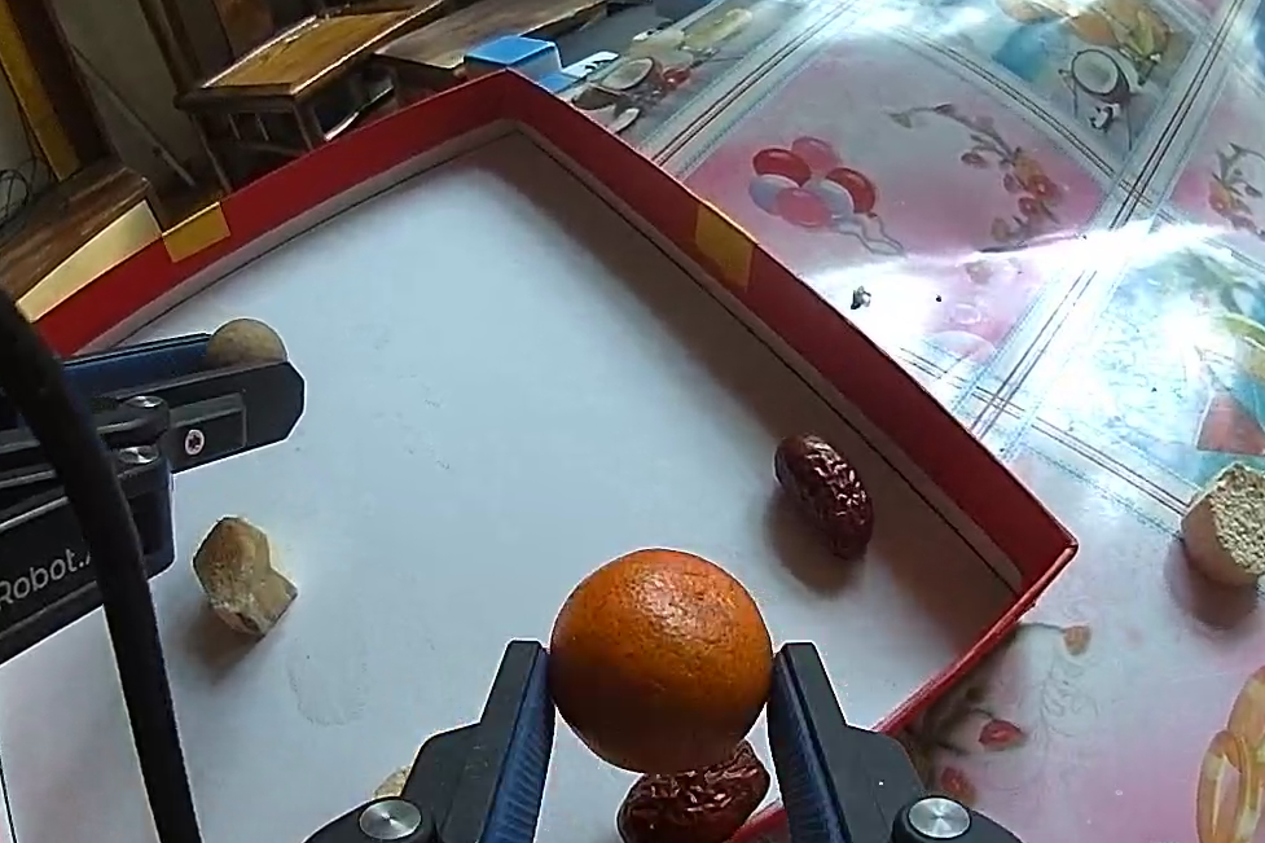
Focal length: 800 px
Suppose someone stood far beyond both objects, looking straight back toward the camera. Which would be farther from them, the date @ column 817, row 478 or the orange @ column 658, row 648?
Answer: the orange
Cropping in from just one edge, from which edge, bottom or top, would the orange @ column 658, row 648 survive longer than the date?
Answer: top
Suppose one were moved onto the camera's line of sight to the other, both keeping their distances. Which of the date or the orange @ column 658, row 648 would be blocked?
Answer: the date
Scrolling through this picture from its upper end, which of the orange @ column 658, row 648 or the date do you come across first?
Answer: the date
